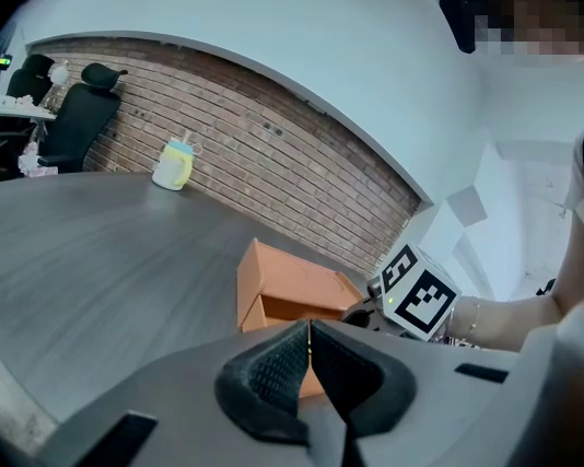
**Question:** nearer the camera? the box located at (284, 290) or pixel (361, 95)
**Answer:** box located at (284, 290)

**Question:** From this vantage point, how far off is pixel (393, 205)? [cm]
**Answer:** 100.3

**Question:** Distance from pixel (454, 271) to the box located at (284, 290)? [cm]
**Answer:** 211.3

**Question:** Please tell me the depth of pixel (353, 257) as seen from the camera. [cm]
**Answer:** 107.5

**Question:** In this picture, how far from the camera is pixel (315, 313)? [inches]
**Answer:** 9.9

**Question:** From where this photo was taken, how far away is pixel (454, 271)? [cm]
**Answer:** 130.5

